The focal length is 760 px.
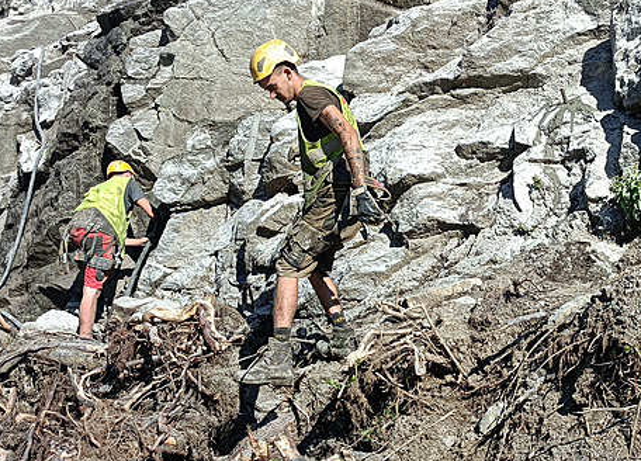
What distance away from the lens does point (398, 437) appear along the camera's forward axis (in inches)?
189

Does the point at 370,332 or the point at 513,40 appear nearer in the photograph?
the point at 370,332

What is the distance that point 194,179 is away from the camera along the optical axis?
8.58 metres

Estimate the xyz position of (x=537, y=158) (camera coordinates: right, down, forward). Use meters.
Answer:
(1.81, -0.61, 6.41)

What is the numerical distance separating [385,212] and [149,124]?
12.5ft

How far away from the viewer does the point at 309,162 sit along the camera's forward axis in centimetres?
546

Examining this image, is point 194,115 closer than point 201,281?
No

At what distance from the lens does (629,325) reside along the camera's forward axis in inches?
165

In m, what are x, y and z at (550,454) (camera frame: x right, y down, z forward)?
(1.20, 1.17, 4.05)

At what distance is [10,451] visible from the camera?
21.1 ft

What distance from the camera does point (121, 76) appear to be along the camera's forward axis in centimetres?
989

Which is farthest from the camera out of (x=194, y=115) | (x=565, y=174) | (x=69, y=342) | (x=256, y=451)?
(x=194, y=115)

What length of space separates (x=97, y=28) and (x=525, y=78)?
27.7 feet

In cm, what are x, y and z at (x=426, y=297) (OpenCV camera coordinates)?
(78, 49, 568)

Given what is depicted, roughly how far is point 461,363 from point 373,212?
113 cm

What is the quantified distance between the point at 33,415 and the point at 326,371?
120 inches

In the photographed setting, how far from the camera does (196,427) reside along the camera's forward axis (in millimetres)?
6162

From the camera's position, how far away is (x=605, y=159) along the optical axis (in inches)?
238

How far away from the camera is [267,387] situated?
597cm

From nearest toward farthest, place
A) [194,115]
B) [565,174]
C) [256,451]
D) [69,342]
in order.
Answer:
[256,451]
[565,174]
[69,342]
[194,115]

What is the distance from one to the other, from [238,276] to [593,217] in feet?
10.9

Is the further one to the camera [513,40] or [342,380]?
[513,40]

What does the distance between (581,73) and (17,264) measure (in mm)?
7714
